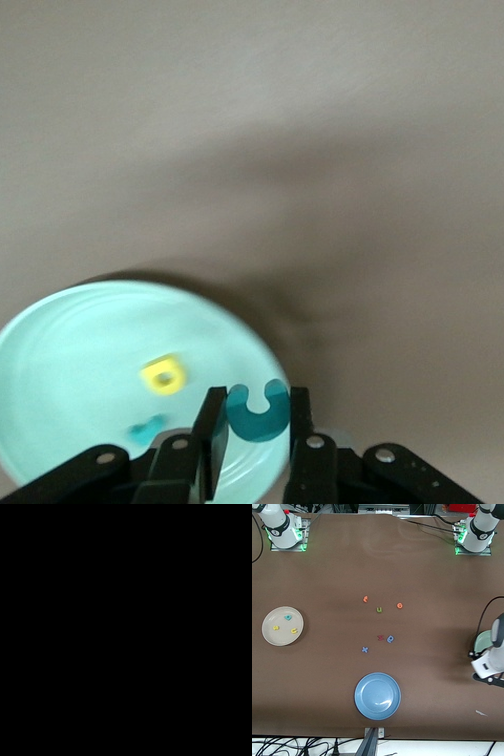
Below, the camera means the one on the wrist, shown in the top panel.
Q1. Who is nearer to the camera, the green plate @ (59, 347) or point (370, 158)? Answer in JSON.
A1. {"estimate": "point (370, 158)"}

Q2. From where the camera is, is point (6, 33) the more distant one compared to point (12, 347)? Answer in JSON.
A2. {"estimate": false}

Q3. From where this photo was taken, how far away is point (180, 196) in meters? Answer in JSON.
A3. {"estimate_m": 0.245}

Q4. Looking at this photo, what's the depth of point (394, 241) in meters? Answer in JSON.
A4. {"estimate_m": 0.243}

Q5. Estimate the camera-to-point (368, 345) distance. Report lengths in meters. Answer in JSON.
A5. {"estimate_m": 0.265}

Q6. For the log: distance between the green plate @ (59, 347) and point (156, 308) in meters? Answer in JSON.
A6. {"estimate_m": 0.072}

